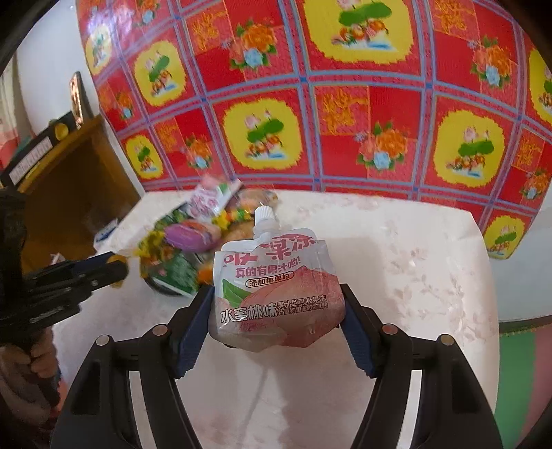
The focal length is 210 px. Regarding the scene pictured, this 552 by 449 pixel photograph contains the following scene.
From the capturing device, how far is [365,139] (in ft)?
0.753

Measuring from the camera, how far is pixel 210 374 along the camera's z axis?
0.488ft

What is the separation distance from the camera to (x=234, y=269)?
4.55 inches

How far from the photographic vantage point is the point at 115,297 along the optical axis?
22.8 cm

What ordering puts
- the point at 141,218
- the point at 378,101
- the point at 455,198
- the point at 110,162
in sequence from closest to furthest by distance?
the point at 378,101 → the point at 455,198 → the point at 141,218 → the point at 110,162

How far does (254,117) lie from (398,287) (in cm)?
26.5

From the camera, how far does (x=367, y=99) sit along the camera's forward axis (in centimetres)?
19.2

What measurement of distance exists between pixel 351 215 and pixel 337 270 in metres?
0.079

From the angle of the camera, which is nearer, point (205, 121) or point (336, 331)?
point (336, 331)

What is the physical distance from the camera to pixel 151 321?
195 mm

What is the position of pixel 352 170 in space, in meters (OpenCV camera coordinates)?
(0.105, -0.083, 0.269)

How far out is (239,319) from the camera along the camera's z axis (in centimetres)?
9.3

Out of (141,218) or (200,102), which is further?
(141,218)

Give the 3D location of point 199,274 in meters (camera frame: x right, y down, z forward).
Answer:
(-0.068, 0.039, 0.180)

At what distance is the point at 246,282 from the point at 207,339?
11.0cm

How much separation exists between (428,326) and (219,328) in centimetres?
16.5

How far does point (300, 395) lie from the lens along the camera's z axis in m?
0.126
